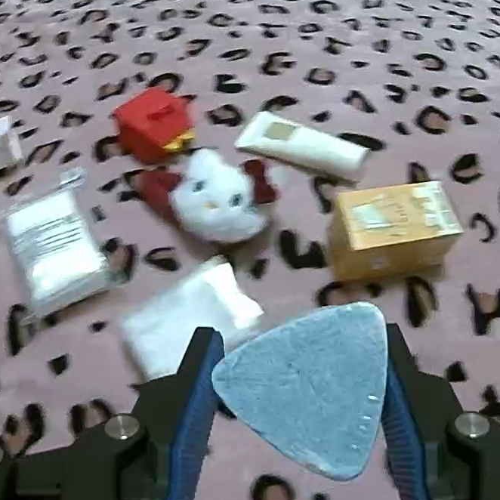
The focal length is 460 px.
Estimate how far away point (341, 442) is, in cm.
9.0
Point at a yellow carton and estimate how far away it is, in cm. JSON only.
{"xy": [393, 230], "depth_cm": 29.7}
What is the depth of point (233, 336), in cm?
26.5
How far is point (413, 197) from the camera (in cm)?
31.3
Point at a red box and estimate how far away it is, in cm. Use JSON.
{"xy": [155, 125], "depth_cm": 36.5}
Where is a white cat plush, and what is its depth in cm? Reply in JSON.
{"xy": [220, 200], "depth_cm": 30.2}
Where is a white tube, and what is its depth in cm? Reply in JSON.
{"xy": [303, 151], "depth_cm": 37.0}
